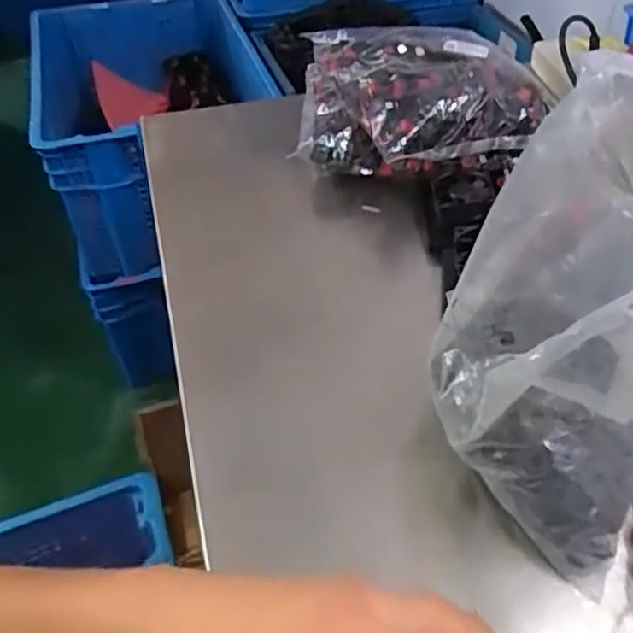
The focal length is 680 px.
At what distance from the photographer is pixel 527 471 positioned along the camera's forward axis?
34.8 centimetres

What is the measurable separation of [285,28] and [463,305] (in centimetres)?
115.3

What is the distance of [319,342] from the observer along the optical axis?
539 millimetres

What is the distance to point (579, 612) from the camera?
1.136 ft

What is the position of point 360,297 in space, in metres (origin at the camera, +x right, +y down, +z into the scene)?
(0.036, -0.016, 0.558)

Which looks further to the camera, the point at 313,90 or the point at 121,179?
the point at 121,179

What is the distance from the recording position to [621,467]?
1.151ft

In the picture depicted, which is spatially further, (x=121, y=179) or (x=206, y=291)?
(x=121, y=179)

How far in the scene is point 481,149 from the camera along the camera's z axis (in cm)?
56.2

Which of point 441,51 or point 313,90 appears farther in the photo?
point 313,90

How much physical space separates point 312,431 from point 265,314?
0.13m

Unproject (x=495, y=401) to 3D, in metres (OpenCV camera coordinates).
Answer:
(0.091, 0.042, 0.340)

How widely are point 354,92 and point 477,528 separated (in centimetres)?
38.9

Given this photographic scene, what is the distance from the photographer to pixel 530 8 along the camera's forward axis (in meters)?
1.25

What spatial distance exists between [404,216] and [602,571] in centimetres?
33.0

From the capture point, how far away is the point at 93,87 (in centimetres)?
177.9

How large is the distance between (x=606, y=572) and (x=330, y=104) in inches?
18.16

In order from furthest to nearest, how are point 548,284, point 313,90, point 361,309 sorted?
1. point 313,90
2. point 361,309
3. point 548,284

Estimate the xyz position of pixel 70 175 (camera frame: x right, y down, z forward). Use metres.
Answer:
(-0.408, -0.238, 1.163)

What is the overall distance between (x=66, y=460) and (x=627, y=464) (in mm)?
1405

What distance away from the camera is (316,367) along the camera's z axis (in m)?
0.52

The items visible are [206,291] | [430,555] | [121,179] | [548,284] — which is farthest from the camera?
[121,179]

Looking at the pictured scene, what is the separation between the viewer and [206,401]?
516 millimetres
